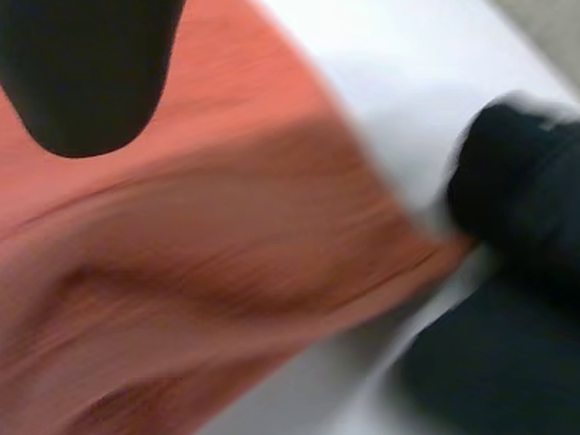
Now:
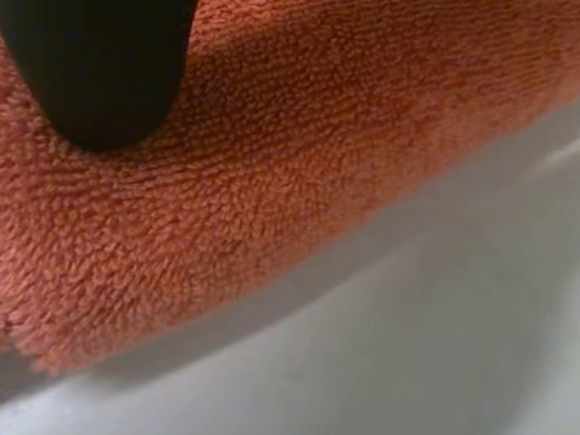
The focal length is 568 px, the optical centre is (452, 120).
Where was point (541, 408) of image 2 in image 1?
out of view
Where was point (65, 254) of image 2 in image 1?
out of view
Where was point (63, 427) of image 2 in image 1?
out of view
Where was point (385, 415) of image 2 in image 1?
out of view
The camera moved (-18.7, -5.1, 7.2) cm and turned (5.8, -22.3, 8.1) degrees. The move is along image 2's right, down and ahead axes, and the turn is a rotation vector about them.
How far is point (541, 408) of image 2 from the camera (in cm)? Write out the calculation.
In image 1: out of view, so can't triangulate
Estimated depth ≈ 13.2 cm
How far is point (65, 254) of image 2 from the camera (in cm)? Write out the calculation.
In image 1: out of view, so can't triangulate
Estimated depth ≈ 9.1 cm
